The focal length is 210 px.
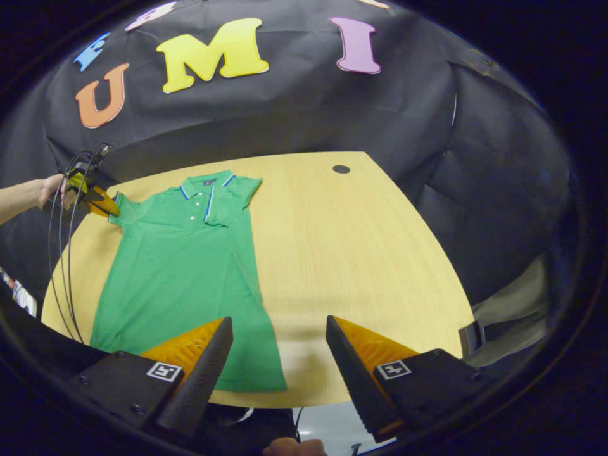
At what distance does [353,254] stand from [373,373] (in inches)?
12.00

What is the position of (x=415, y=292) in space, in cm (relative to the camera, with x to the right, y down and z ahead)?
(20.3, 12.6, 30.5)

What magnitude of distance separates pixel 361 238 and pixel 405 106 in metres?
0.575

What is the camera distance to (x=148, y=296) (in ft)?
0.884

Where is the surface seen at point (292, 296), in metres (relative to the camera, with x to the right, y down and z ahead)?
(-0.016, 0.122, 0.303)

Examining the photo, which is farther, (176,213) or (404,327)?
(176,213)

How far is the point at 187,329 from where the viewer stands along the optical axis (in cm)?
24.0

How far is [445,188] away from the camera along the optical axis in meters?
0.680

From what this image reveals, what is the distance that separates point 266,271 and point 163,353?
0.266m

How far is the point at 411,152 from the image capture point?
660mm

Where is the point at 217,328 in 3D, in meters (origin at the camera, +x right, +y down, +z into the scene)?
(-0.059, 0.081, 0.118)

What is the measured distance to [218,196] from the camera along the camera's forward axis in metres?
0.488

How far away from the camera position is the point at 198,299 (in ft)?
0.925

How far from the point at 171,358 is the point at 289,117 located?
0.699 m

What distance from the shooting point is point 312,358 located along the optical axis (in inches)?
9.01

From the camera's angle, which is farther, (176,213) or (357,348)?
(176,213)

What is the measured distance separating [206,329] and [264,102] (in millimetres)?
659

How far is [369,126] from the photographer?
611mm

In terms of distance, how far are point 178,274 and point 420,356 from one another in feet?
1.245

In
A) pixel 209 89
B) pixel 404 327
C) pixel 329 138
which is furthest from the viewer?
pixel 329 138

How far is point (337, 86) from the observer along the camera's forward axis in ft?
1.589

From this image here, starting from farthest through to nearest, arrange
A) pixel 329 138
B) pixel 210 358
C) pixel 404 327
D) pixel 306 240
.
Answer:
pixel 329 138 → pixel 306 240 → pixel 404 327 → pixel 210 358

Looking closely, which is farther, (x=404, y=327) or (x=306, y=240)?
(x=306, y=240)
